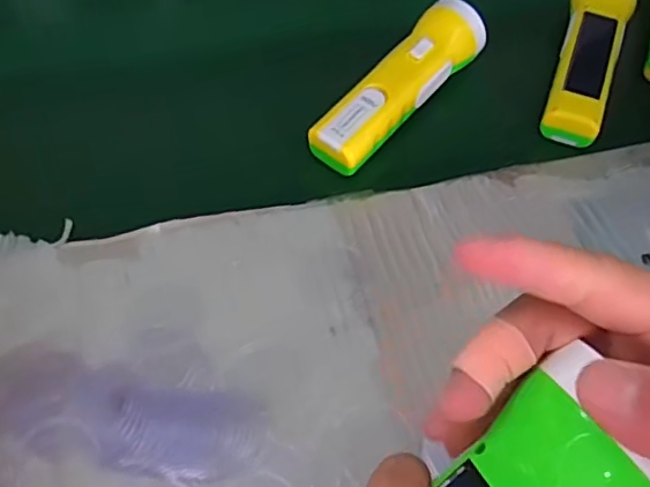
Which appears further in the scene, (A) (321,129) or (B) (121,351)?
(A) (321,129)

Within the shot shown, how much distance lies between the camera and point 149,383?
0.37m

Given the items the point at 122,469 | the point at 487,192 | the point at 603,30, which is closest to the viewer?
the point at 122,469

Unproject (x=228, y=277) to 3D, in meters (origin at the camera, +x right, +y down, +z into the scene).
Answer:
(-0.059, 0.021, 0.405)

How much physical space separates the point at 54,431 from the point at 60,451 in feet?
0.04

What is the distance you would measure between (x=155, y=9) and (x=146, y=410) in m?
0.69

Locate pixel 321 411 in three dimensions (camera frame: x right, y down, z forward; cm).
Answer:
(-0.2, 9.4, 36.8)

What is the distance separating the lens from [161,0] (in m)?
0.90

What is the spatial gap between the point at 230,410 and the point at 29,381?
0.359ft

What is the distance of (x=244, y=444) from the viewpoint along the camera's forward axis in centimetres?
35.7

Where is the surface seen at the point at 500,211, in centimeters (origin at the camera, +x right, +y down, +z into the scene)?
(12.0, -2.2, 43.6)

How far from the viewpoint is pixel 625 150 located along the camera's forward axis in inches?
18.74

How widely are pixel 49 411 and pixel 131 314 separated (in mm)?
66

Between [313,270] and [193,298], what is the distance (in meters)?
0.07

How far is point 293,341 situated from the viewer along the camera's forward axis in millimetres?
388

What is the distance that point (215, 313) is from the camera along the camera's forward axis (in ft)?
1.29

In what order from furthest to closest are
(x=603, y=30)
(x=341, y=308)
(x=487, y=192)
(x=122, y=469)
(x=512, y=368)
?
(x=603, y=30) → (x=487, y=192) → (x=341, y=308) → (x=122, y=469) → (x=512, y=368)

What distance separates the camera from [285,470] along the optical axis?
1.150ft

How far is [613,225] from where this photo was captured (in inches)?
17.16

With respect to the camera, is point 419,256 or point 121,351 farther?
point 419,256

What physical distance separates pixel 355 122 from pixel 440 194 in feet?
0.25

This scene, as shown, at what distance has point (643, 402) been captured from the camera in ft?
0.52
